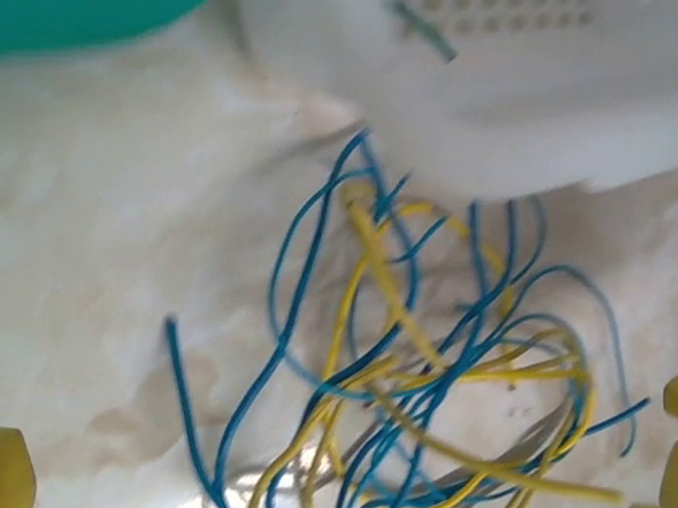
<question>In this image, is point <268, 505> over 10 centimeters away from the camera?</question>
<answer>Yes</answer>
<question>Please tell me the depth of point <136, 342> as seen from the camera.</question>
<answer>I'd say 18.9 centimeters.</answer>
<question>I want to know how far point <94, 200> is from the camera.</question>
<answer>Point <94, 200> sits about 18.0 centimeters away.</answer>
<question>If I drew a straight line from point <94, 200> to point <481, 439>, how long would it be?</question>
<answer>Estimated: 18.5 centimeters.</answer>
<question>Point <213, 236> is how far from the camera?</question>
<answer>It's about 20.0 centimeters away.</answer>
